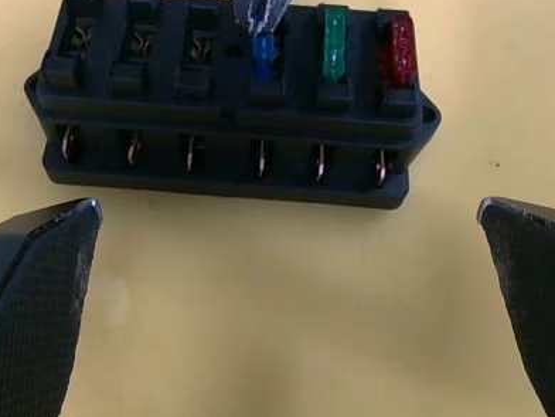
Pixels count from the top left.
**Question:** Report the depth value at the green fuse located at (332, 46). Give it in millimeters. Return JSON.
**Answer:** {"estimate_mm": 124}

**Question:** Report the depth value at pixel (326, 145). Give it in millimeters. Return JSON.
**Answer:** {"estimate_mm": 129}

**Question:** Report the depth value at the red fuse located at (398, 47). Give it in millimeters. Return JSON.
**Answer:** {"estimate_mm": 127}

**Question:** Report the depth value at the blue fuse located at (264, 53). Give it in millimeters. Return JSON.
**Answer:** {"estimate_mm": 122}

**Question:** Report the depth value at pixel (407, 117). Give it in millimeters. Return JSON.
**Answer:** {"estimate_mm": 124}

